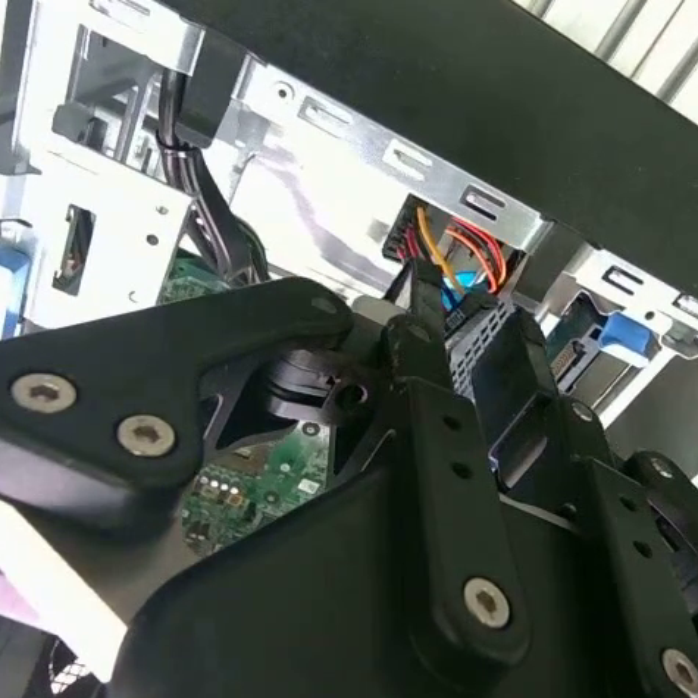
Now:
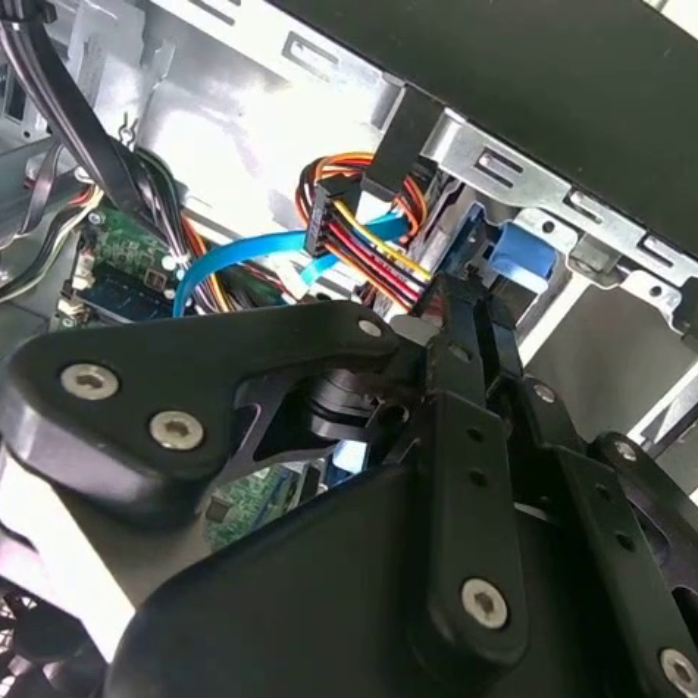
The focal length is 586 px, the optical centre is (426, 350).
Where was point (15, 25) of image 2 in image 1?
[181, 153]
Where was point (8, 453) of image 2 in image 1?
on the gripper
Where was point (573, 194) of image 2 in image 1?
[681, 298]
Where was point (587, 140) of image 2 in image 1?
out of view
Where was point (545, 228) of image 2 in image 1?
[647, 316]
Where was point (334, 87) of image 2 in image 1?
[498, 225]
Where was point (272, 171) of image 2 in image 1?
[329, 217]
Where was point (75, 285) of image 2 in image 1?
hidden
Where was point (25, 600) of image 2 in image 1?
hidden
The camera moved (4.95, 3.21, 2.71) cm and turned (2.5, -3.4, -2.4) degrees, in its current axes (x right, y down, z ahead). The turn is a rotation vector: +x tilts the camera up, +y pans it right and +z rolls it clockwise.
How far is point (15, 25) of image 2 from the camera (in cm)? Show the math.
Match in image 1: (181, 153)
Lens distortion: small
With the camera's turn undone = (181, 153) rotated by (-2.5, 3.4, 2.4) degrees = (231, 176)
Shift in x = 231 - 15 = 216 px
Pixels from centre = 231 - 426 = -195 px
Depth = (focal length * move right - pixels from centre * move ahead) / shift = (586 * 4.95 - (-195) * 2.71) / 216 = (2900.7 - (-528.45)) / 216 = 3429.15 / 216 = 15.9 cm
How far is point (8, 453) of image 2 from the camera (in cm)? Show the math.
Match in image 1: it moves with the camera, so can't triangulate
Estimated depth ≈ 6.9 cm
